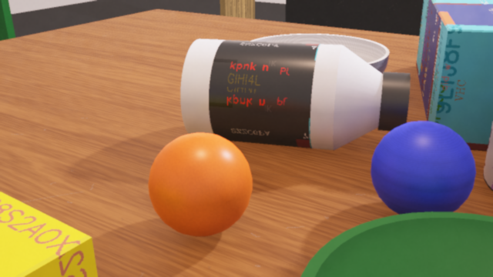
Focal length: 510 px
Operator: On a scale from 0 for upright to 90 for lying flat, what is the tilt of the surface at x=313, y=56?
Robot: 64°
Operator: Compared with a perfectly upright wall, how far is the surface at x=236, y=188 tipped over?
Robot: 14°
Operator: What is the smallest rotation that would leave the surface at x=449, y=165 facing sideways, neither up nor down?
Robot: 30°
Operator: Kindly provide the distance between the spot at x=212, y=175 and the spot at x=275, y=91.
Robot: 8.1 cm
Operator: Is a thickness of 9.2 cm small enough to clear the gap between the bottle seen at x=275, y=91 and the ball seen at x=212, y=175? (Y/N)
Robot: N
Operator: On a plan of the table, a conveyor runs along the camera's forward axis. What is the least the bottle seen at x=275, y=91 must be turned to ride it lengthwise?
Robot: 75°
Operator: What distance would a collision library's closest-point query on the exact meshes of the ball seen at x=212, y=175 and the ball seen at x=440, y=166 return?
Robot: 4.9 cm
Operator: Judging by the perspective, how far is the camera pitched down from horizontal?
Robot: 23°
